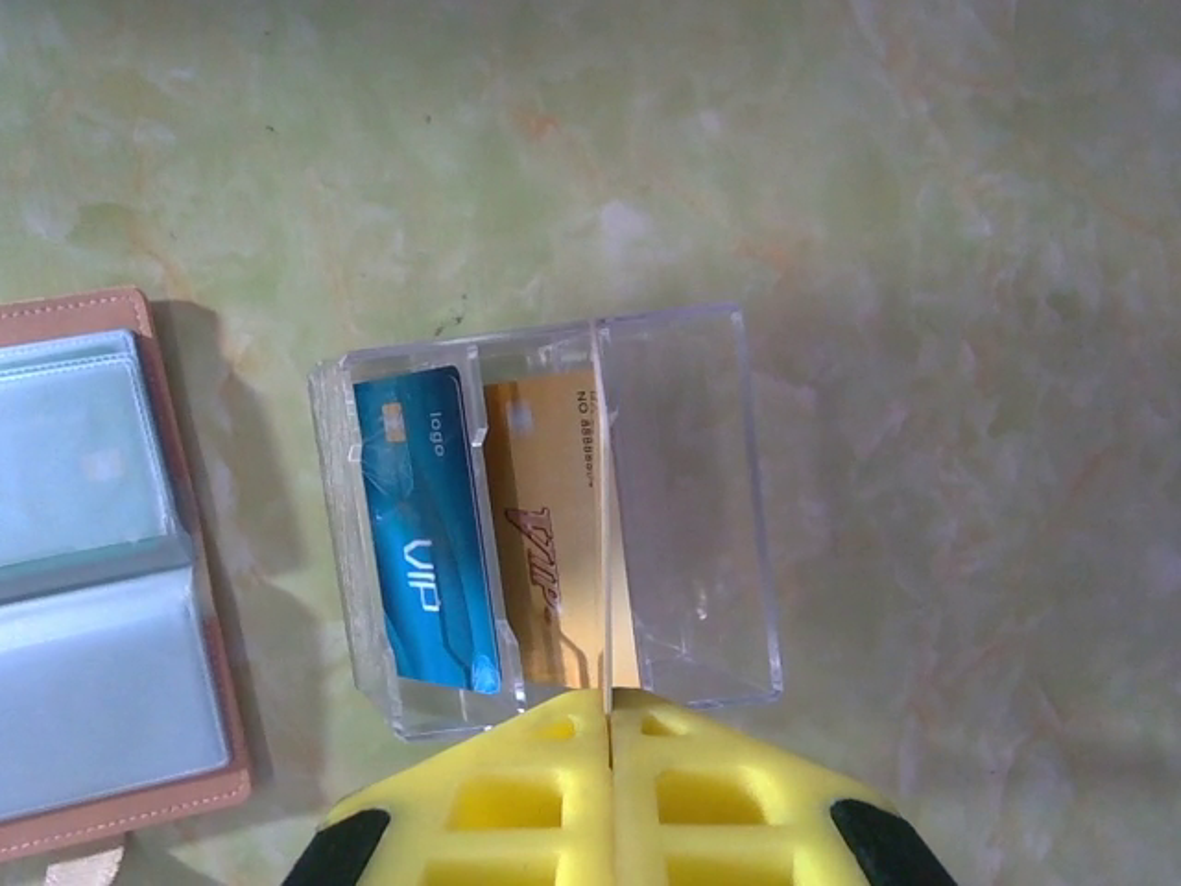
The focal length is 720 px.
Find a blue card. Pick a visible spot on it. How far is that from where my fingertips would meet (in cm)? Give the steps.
Where the fingertips would meet: at (609, 725), depth ~ 9.3 cm
Blue card: at (416, 460), depth ~ 19.7 cm
Forward = object depth - fingertip depth = 19.7 - 9.3 = 10.4 cm
Right of the fingertips ~ -5.1 cm
Down from the fingertips ~ -3.2 cm
Distance = sqrt(forward**2 + right**2 + down**2) = sqrt(10.4**2 + (-5.1)**2 + (-3.2)**2) = 12.0 cm
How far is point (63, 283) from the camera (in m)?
0.21
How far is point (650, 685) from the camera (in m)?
0.19
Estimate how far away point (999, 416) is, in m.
0.26
